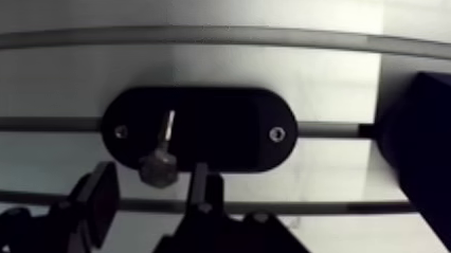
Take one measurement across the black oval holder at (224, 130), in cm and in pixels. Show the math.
Physical size ≈ 10.5 cm
Edge pixels: (100, 127), (297, 130)
Size in pixels = √((297 − 100)² + (130 − 127)²) = 197 px
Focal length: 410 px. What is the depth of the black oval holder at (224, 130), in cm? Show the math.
Distance from the camera = focal length × physical size / size in pixels = 410 × 10.5 / 197 = 21.9 cm
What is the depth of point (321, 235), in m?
0.24
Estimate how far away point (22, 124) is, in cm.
22.7
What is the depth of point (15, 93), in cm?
21.3
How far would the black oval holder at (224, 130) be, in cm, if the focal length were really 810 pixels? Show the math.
Distance from the camera = focal length × physical size / size in pixels = 810 × 10.5 / 197 = 43.2 cm
